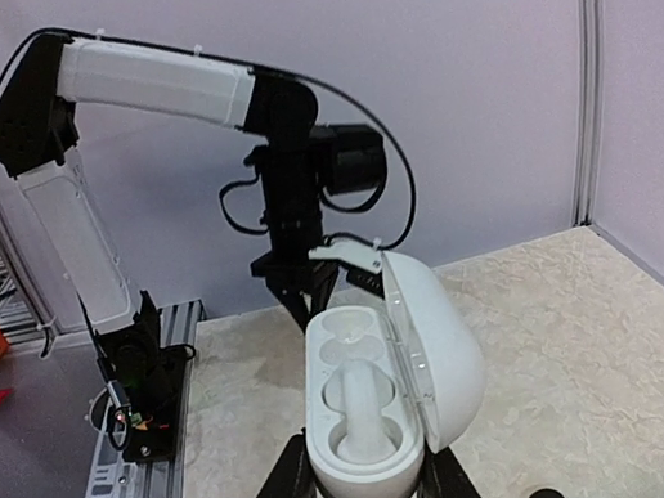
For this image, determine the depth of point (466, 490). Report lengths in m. around 0.068 metres
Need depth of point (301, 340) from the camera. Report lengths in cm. around 60.4 centimetres
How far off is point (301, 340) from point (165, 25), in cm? around 47.1 centimetres
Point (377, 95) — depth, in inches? around 23.8 inches
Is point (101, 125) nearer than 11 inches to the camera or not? no
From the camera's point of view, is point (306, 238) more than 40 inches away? no
